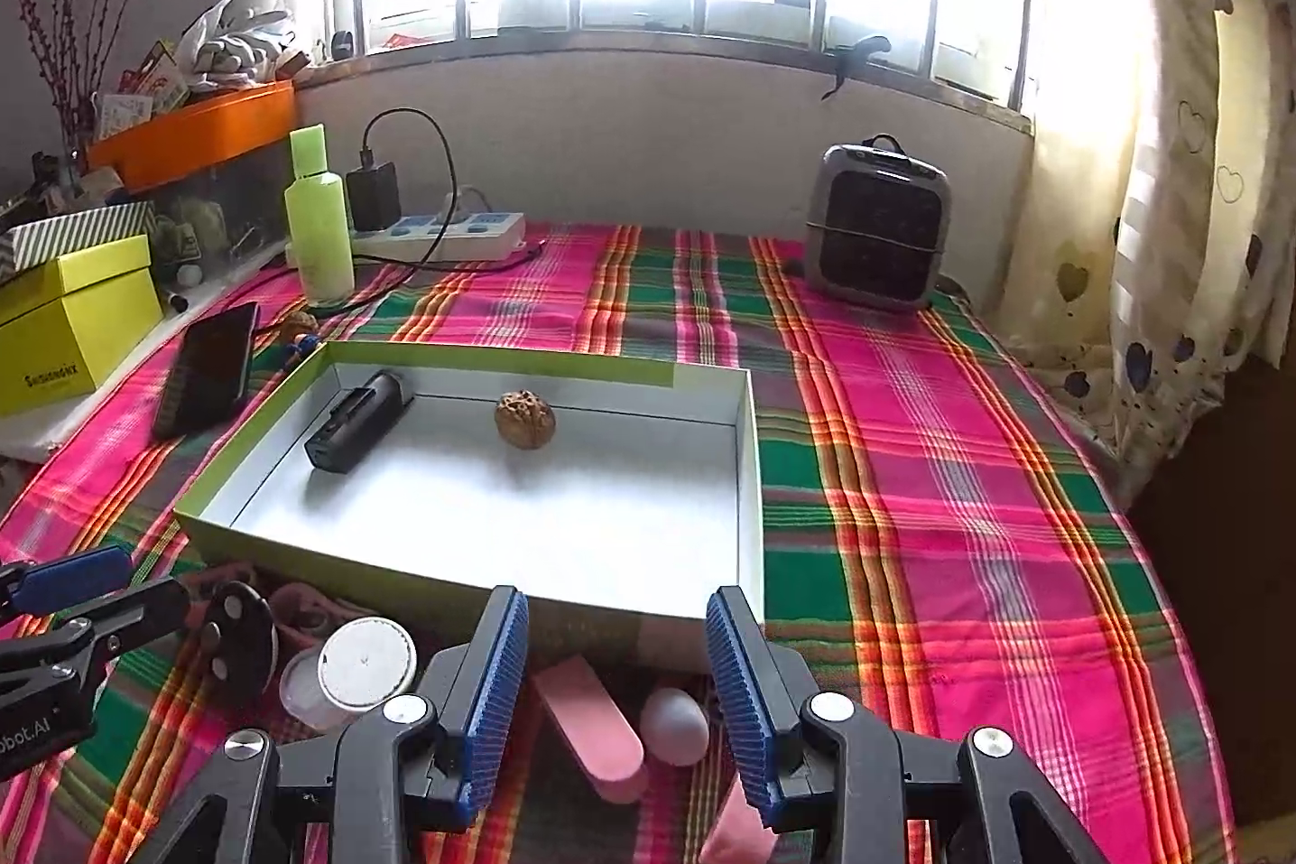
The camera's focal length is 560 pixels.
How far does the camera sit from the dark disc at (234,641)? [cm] 16.3 centimetres
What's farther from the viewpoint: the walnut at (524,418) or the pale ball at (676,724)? the walnut
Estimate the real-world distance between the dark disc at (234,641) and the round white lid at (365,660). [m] 0.064 metres
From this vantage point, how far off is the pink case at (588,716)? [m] 0.151 metres
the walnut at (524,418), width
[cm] 2.8 centimetres
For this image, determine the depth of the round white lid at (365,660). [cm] 15.2 centimetres
